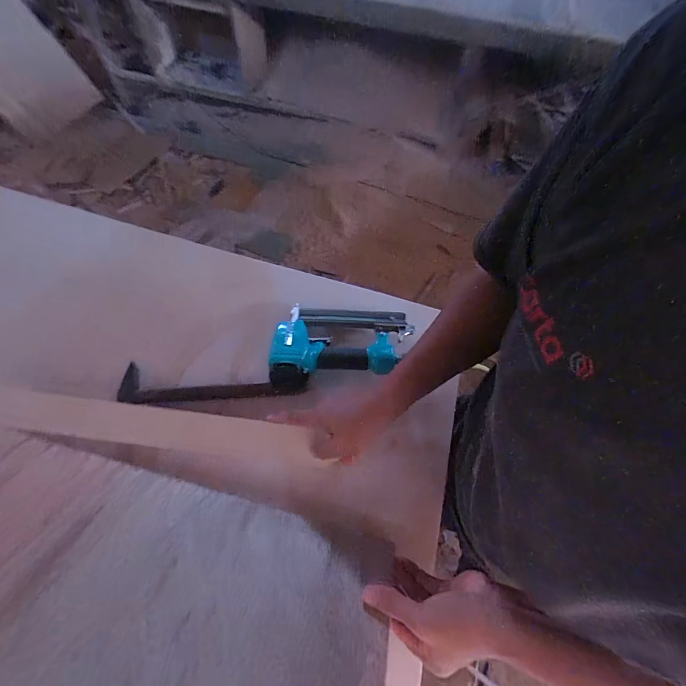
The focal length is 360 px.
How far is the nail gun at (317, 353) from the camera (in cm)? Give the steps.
Opposite edges: (268, 350), (399, 359)
Physical size ~ 21.6 cm
Size in pixels = sqrt((399 - 268)**2 + (359 - 350)**2) = 131 px
Depth = focal length * physical size / size in pixels = 360 * 21.6 / 131 = 59.4 cm
